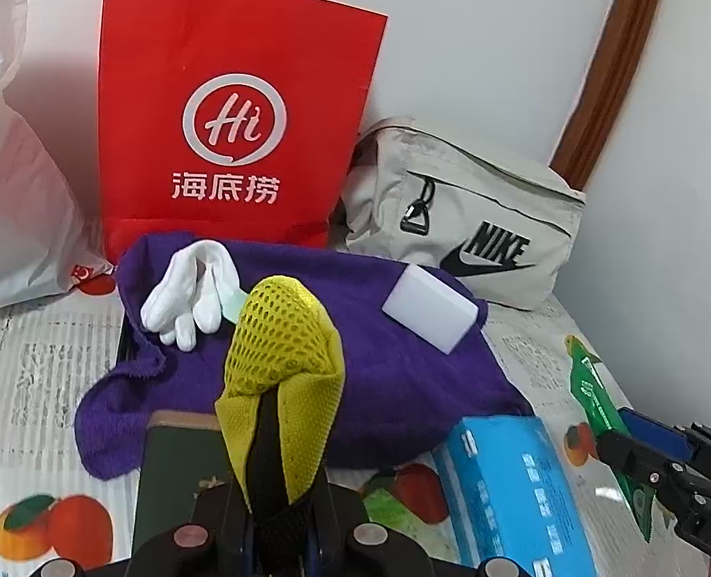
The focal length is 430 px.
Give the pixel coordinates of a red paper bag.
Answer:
[238, 125]

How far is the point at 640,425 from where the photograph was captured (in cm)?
20.8

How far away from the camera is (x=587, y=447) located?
1.313ft

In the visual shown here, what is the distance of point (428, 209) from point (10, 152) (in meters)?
0.399

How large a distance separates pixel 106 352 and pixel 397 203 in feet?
1.081

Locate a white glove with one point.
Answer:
[186,292]

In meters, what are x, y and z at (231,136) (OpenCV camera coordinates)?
(-0.098, -0.130, 0.334)

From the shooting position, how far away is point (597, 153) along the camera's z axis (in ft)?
2.166

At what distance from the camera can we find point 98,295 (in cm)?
33.3

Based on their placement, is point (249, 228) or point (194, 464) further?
point (249, 228)

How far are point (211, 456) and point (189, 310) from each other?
0.138 metres

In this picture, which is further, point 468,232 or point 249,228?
point 468,232

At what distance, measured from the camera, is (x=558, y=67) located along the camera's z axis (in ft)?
1.912

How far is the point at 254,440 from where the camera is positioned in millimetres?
77

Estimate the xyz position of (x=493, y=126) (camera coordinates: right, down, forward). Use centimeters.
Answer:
(22.1, -25.3, 61.3)

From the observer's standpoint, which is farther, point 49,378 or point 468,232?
point 468,232

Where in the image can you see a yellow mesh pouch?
(284, 368)

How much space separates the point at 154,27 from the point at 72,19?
142 millimetres

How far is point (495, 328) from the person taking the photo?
0.503 metres

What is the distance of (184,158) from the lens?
331 mm

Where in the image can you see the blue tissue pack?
(521, 501)
